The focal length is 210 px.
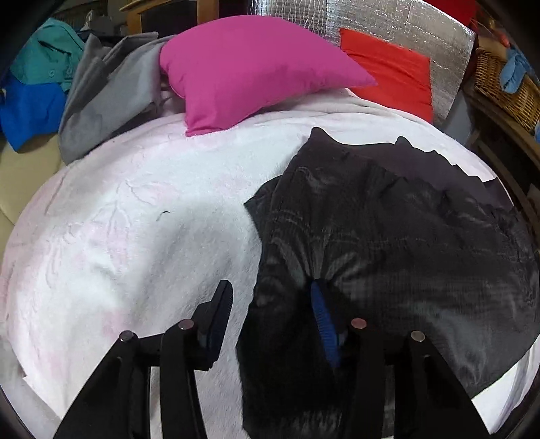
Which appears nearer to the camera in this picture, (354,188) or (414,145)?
(354,188)

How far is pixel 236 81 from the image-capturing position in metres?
0.25

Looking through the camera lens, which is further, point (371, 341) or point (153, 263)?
point (153, 263)

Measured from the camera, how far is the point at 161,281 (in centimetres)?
14.6

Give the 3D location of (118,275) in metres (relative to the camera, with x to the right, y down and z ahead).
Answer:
(-0.134, 0.039, 0.145)

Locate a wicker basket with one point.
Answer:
(494, 80)

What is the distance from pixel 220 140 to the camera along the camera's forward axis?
0.27m

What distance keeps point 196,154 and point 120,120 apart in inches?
8.50

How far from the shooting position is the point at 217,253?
0.533 feet

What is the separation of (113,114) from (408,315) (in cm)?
49.7

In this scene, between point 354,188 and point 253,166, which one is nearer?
point 354,188

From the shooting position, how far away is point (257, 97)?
27.7 cm

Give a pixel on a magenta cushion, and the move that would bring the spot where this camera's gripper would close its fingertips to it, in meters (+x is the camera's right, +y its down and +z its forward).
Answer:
(249, 68), offset (-0.032, -0.290, 0.119)

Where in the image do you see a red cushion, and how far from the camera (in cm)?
[387, 70], 49.2 cm

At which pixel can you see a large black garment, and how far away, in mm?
(387, 236), 125 mm

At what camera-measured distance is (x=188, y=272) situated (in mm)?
151

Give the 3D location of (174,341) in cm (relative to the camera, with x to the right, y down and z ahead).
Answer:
(-3.4, 3.9, 6.2)

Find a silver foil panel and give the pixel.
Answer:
(405, 30)

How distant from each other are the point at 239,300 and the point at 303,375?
0.07 meters

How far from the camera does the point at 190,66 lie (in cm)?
25.6

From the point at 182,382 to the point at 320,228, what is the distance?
10.8 cm

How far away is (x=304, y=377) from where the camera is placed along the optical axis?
0.08 m
